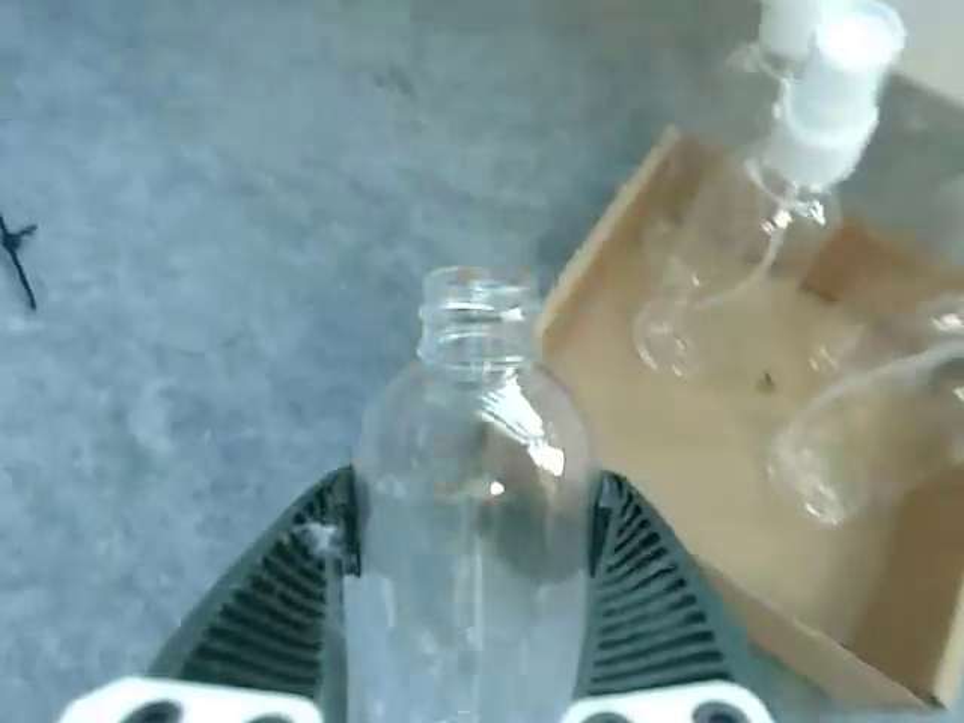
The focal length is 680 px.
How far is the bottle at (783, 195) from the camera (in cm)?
19.7
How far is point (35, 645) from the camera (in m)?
0.200
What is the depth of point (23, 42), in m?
0.315
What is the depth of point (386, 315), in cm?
26.6
